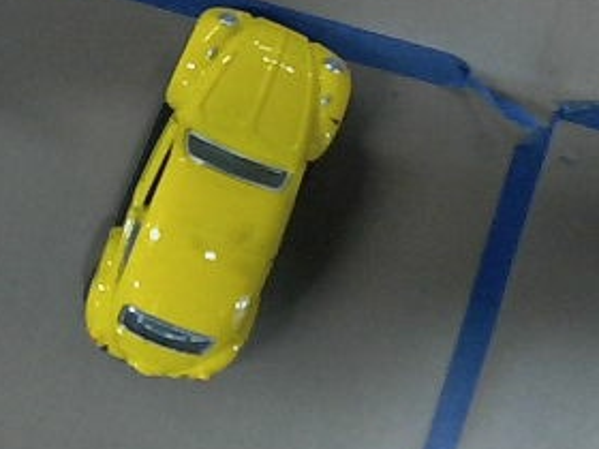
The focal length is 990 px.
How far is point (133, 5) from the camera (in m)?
0.285
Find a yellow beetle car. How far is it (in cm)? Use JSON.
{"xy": [257, 95], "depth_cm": 26.3}
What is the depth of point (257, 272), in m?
0.265
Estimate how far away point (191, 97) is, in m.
0.265
